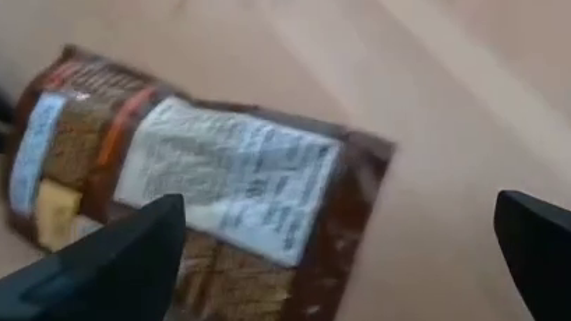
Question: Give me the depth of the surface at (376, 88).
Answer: ~14.5 cm

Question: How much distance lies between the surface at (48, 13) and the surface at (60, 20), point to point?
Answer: ~0.9 cm

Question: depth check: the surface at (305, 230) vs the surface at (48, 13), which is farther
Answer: the surface at (48, 13)

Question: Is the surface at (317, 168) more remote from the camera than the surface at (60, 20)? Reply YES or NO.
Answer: NO

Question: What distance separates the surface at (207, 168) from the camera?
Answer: ~13.8 cm

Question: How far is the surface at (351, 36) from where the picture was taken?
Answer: ~15.1 cm

